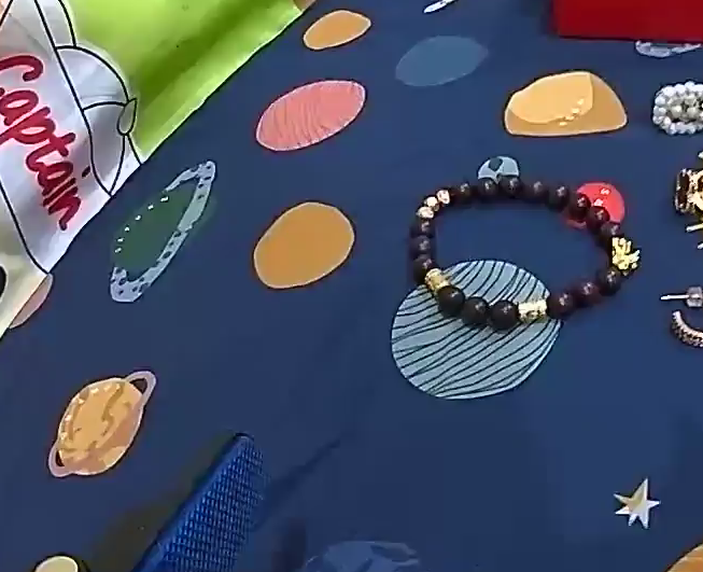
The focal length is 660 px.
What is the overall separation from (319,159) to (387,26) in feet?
0.359

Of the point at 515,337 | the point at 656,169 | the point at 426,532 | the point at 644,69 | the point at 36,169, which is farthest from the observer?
the point at 36,169

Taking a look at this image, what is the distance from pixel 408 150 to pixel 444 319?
81 millimetres

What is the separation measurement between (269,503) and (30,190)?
184 mm

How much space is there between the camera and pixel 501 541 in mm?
141

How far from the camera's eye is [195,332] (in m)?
0.212

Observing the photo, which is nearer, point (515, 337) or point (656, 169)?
point (515, 337)

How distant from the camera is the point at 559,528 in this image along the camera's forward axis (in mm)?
139

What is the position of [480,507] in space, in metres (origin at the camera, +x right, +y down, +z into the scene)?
(0.028, 0.053, 0.148)

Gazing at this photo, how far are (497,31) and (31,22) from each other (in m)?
0.213

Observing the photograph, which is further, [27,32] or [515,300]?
[27,32]

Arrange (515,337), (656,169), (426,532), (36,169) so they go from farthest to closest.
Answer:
(36,169)
(656,169)
(515,337)
(426,532)

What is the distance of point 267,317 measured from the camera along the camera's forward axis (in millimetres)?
208

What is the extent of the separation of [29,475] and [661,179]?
9.12 inches

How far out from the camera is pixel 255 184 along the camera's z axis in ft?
0.838

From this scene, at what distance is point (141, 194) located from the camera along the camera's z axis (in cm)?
27.7

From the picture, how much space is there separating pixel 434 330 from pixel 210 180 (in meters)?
0.128

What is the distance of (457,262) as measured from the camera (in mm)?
200

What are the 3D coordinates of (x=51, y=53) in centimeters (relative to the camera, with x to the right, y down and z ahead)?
(-13.8, -9.5, 25.9)

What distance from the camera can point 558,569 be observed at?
13.3cm

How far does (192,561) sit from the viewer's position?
0.094 m

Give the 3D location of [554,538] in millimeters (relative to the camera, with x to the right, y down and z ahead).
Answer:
(43, 58, 138)

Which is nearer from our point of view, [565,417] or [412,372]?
[565,417]
